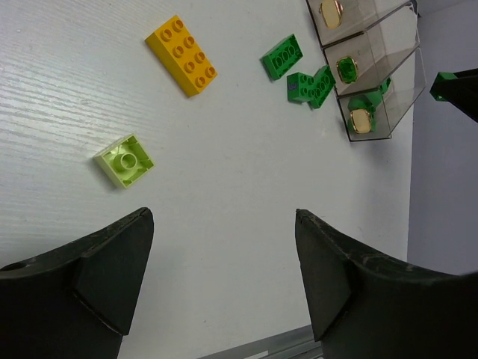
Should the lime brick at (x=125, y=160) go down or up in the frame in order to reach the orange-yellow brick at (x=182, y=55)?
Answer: up
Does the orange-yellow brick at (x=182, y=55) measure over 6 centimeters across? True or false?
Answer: false
